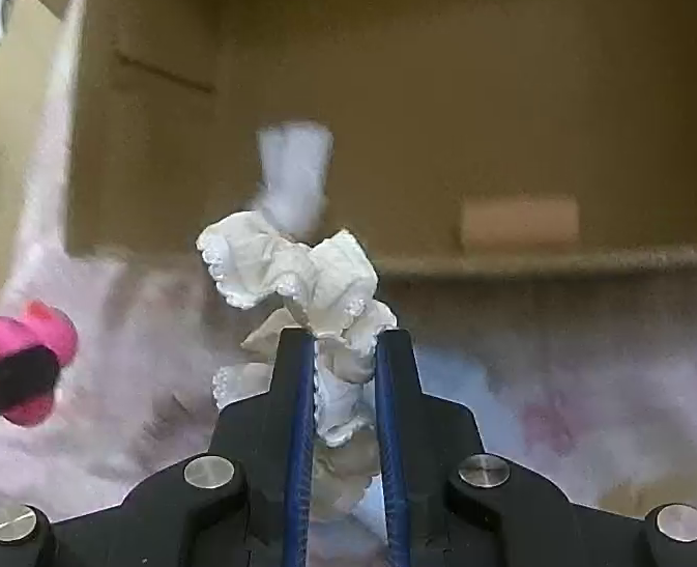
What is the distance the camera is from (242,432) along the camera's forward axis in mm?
94

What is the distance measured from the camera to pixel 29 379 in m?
0.209

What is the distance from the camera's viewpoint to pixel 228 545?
0.247 ft

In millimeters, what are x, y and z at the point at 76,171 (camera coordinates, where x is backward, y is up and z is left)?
(-265, 47, 123)

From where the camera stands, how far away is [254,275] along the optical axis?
5.06 inches

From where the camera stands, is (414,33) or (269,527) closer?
(269,527)

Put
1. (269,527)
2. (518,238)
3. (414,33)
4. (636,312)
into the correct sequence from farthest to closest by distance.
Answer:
(414,33) > (518,238) > (636,312) > (269,527)

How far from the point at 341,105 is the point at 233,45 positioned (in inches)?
3.44

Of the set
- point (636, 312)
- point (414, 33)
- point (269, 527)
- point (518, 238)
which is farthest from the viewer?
point (414, 33)

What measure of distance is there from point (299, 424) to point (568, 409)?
153 millimetres

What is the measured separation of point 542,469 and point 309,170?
0.175 m

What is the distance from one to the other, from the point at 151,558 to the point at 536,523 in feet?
0.150

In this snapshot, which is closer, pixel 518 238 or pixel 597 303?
pixel 597 303

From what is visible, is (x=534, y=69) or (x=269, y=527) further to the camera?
(x=534, y=69)

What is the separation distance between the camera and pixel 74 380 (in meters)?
0.340

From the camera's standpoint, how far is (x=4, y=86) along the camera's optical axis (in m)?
1.767

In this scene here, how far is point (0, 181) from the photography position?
151.1 centimetres

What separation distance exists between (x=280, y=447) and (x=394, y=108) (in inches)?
9.23

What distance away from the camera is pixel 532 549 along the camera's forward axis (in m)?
0.069

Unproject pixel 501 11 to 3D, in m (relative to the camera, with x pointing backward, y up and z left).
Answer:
(-0.270, 0.124, -0.072)

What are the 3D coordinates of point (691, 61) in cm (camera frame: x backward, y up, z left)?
(-22.9, 8.9, -14.6)

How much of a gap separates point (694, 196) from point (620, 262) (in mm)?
96

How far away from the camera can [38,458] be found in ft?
1.069
